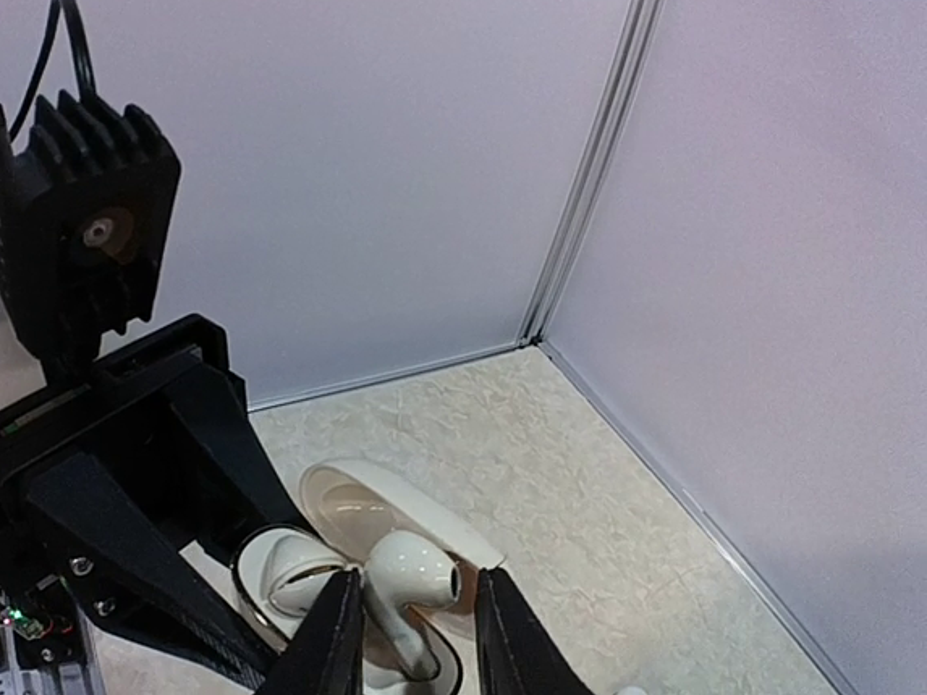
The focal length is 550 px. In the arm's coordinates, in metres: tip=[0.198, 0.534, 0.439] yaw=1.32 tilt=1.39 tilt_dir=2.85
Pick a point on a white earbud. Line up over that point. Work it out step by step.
White earbud: pixel (406, 571)
Spot straight below the gripper: (418, 593)
Gap right in the image: about -0.004 m
Gap up in the image: about 0.002 m
Image right, in the arm's axes = (cos(yaw), sin(yaw)) = (cos(1.32), sin(1.32)) = (0.248, 0.969)
Image up, in the arm's axes = (-sin(yaw), cos(yaw)) = (-0.969, 0.248)
Move = gap right * image right + gap up * image up = -0.004 * (0.248, 0.969) + 0.002 * (-0.969, 0.248) = (-0.003, -0.003) m
Goal = tip + move = (0.198, 0.534) + (-0.003, -0.003) = (0.195, 0.531) m
Length of the move = sqrt((-0.003)^2 + (-0.003)^2) = 0.004 m
Lined up before the move (within 0.02 m)? 0.004 < 0.02, so yes
